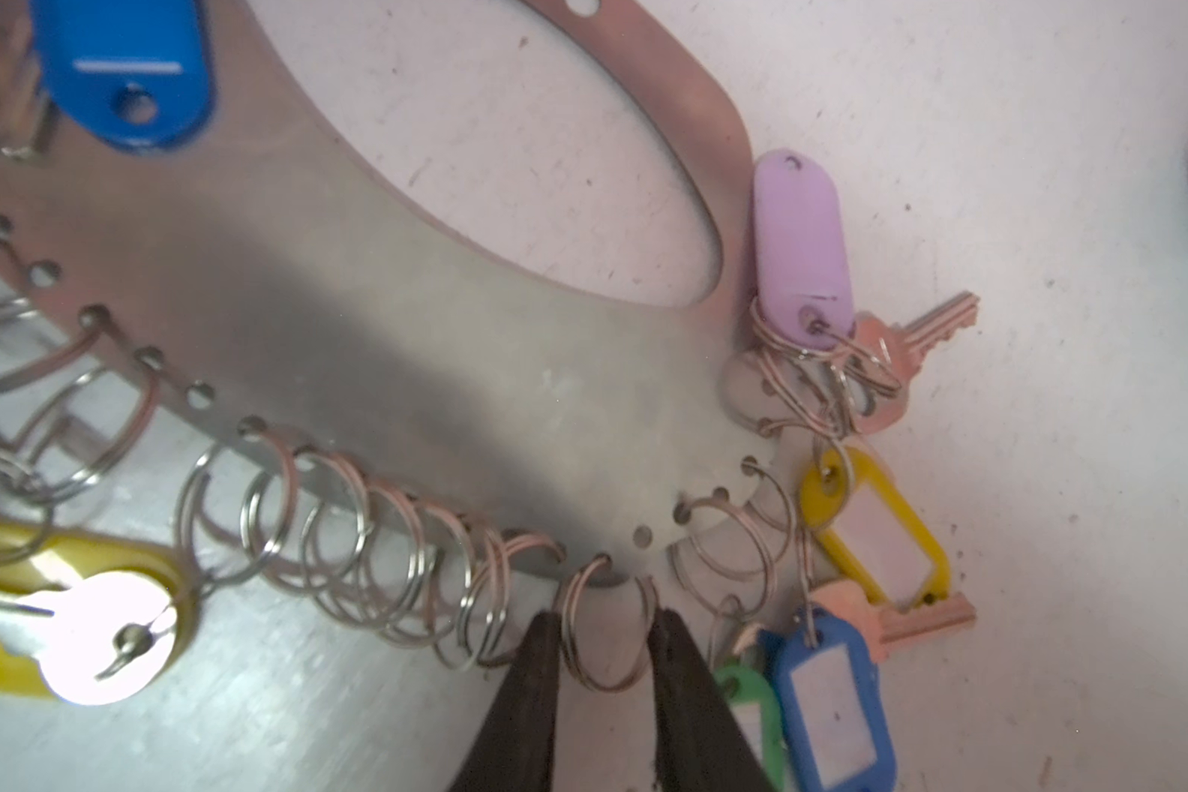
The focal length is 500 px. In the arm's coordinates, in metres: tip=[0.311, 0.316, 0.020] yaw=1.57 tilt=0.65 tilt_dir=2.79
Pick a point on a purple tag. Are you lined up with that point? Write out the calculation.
Purple tag: at (805, 282)
Spot straight below the gripper: (582, 623)
Error right in the image ≈ 0.051 m
Error up in the image ≈ 0.068 m
Image right, in the arm's axes = (cos(yaw), sin(yaw)) = (cos(1.57), sin(1.57)) = (0.001, 1.000)
Image up, in the arm's axes = (-sin(yaw), cos(yaw)) = (-1.000, 0.001)
Move = error right × image right + error up × image up = 0.051 × (0.001, 1.000) + 0.068 × (-1.000, 0.001) = (-0.068, 0.051) m
New position = tip + move = (0.311, 0.316) + (-0.068, 0.051) = (0.243, 0.367) m
Length of the move = √((-0.068)² + 0.051²) = 0.085 m
Lined up (within 0.02 m)? 0.085 ≥ 0.02, so no
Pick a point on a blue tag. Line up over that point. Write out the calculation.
Blue tag: at (825, 679)
Spot straight below the gripper: (582, 623)
Error right in the image ≈ 0.056 m
Error up in the image ≈ -0.016 m
Image right, in the arm's axes = (cos(yaw), sin(yaw)) = (cos(1.57), sin(1.57)) = (0.001, 1.000)
Image up, in the arm's axes = (-sin(yaw), cos(yaw)) = (-1.000, 0.001)
Move = error right × image right + error up × image up = 0.056 × (0.001, 1.000) + (-0.016) × (-1.000, 0.001) = (0.016, 0.056) m
New position = tip + move = (0.311, 0.316) + (0.016, 0.056) = (0.327, 0.372) m
Length of the move = √(0.016² + 0.056²) = 0.058 m
Lined up already (within 0.02 m)? 0.058 ≥ 0.02, so no
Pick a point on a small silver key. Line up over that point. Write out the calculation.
Small silver key: at (95, 631)
Spot straight below the gripper: (582, 623)
Error right in the image ≈ -0.080 m
Error up in the image ≈ 0.007 m
Image right, in the arm's axes = (cos(yaw), sin(yaw)) = (cos(1.57), sin(1.57)) = (0.001, 1.000)
Image up, in the arm's axes = (-sin(yaw), cos(yaw)) = (-1.000, 0.001)
Move = error right × image right + error up × image up = -0.080 × (0.001, 1.000) + 0.007 × (-1.000, 0.001) = (-0.007, -0.080) m
New position = tip + move = (0.311, 0.316) + (-0.007, -0.080) = (0.304, 0.236) m
Length of the move = √((-0.007)² + (-0.080)²) = 0.080 m
Lined up already (within 0.02 m)? 0.080 ≥ 0.02, so no
